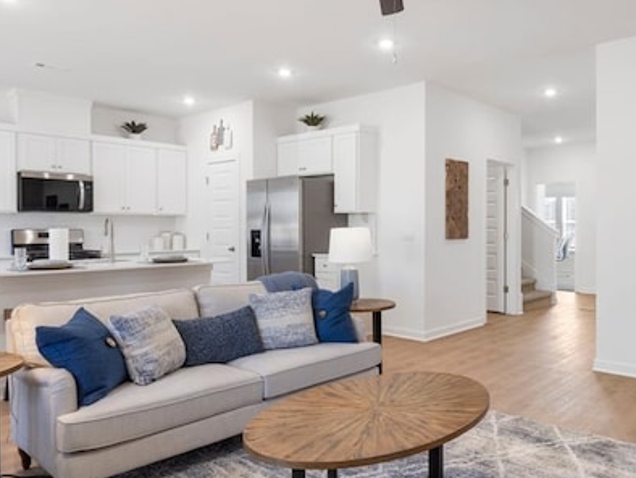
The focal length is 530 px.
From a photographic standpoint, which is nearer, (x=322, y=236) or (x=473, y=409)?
(x=473, y=409)

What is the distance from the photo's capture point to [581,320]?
6674 mm

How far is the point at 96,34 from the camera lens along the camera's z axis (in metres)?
4.49

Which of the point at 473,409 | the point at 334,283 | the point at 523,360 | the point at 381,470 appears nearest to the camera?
the point at 473,409

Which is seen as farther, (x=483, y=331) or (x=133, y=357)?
(x=483, y=331)

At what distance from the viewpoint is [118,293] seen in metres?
4.68

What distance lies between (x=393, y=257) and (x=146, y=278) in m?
2.56

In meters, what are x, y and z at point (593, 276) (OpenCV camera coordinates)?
(4.89, 0.68, 9.00)

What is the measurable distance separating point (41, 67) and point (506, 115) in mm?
5436

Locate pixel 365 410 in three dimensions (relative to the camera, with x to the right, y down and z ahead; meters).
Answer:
(0.20, 0.71, 2.18)

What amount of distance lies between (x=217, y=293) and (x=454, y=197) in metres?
3.40

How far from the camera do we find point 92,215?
709cm

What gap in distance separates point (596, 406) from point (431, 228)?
2597 millimetres

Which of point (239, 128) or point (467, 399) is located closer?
point (467, 399)

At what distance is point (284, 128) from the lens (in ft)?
22.6

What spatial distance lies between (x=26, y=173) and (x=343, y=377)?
185 inches

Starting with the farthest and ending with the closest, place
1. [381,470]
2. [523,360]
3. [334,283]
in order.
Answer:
[334,283]
[523,360]
[381,470]

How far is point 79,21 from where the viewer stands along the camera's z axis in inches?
166

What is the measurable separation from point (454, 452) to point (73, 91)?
5757 millimetres

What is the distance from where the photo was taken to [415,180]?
5649mm

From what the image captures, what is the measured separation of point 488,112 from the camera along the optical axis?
6.59m

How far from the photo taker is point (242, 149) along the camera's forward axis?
22.1 ft

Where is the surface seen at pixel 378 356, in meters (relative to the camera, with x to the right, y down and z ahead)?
(0.42, 0.79, 3.56)
